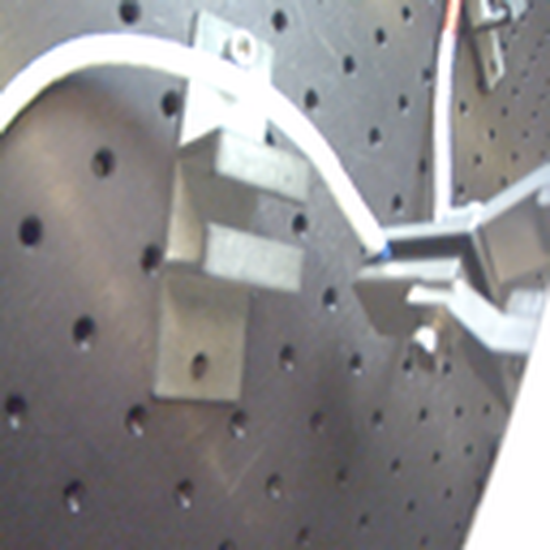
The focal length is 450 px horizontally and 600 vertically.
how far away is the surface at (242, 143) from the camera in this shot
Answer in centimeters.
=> Approx. 10.7 cm.
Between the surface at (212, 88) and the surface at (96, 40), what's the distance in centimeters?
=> Approx. 3.7 cm.
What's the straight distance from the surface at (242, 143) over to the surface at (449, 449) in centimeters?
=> Approx. 17.3 cm.
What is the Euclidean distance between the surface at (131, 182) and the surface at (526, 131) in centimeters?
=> Approx. 26.8 cm.
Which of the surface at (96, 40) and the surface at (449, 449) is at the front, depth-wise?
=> The surface at (96, 40).
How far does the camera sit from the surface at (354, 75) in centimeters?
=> Approx. 17.0 cm.
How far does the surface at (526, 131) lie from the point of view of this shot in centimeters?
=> Approx. 27.4 cm.
